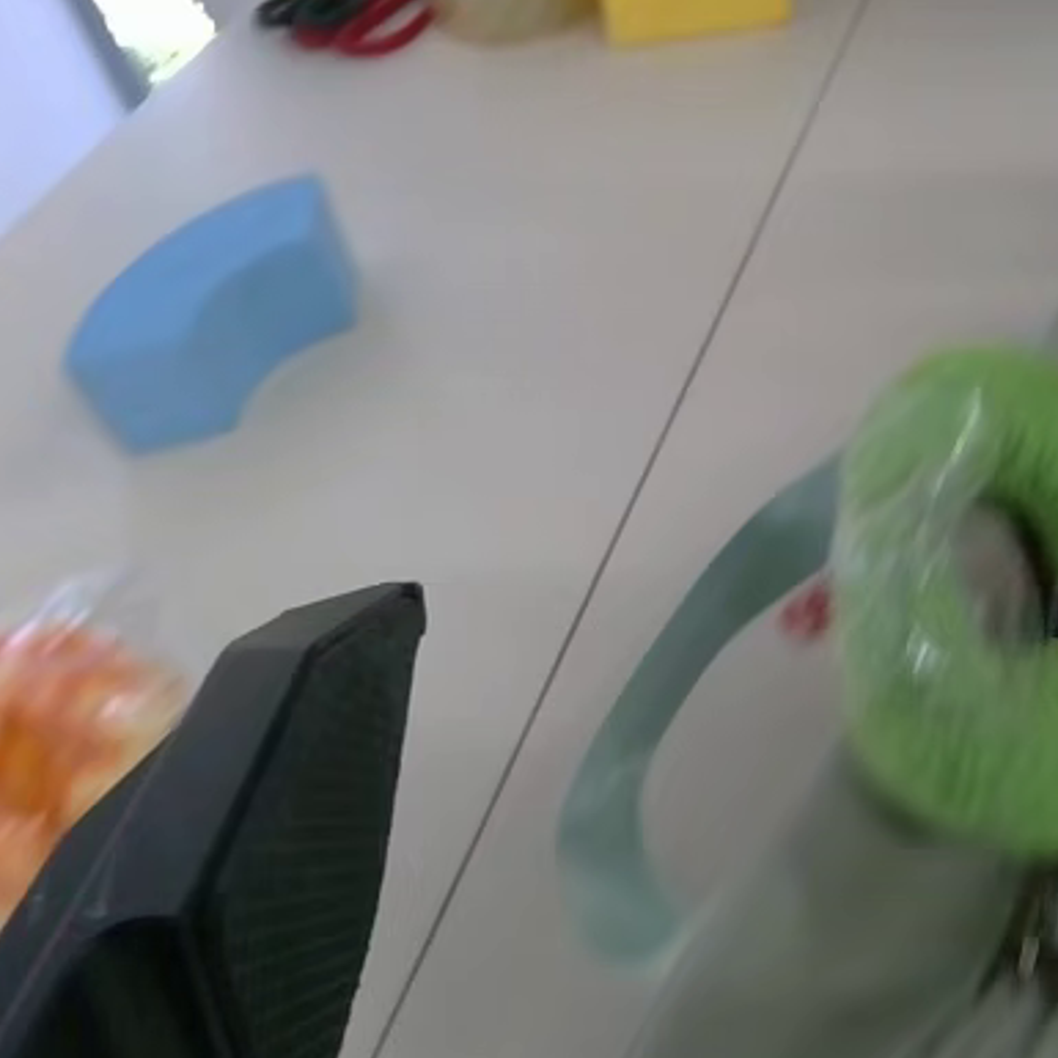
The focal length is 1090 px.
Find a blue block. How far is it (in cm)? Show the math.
Location: (248, 281)
Opposite edges: (98, 417), (332, 216)
Apparent span = √((332 - 98)² + (417 - 216)²) = 308 px
True span ≈ 12.6 cm
Depth = focal length × true span / apparent span = 1090 × 12.6 / 308 = 44.6 cm
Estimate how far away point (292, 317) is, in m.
0.454
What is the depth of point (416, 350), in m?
0.457
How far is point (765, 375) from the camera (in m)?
0.418
